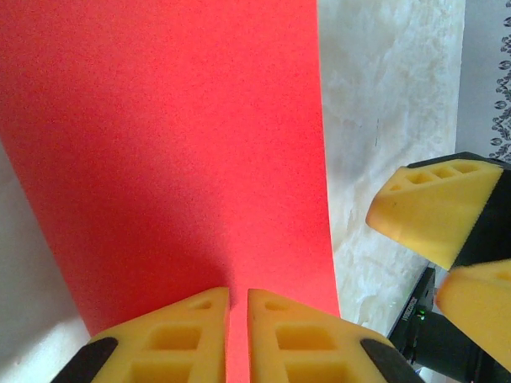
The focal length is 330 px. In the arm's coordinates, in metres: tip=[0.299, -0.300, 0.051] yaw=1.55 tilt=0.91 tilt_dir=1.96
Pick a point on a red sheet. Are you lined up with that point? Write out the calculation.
Red sheet: pixel (166, 147)
Going straight down, the gripper lands at: (161, 271)
Offset right in the image ≈ -0.020 m
Offset up in the image ≈ 0.045 m
Image right, in the arm's axes = (cos(yaw), sin(yaw)) = (cos(1.55), sin(1.55)) = (0.021, 1.000)
Image up, in the arm's axes = (-sin(yaw), cos(yaw)) = (-1.000, 0.021)
Move = offset right · image right + offset up · image up = -0.020 · (0.021, 1.000) + 0.045 · (-1.000, 0.021) = (-0.045, -0.019) m
Goal = tip + move = (0.299, -0.300) + (-0.045, -0.019) = (0.254, -0.319) m
Distance to move = √((-0.045)² + (-0.019)²) = 0.049 m
Lined up (within 0.02 m)? 0.049 ≥ 0.02, so no
